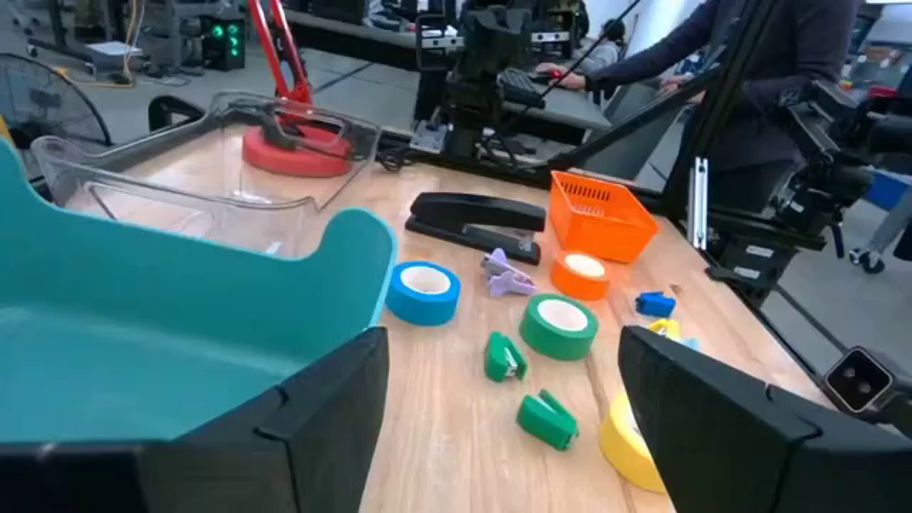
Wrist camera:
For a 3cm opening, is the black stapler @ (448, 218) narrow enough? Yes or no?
No.
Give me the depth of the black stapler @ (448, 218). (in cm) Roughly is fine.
Roughly 52cm.
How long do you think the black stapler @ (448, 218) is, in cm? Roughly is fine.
Roughly 14cm.
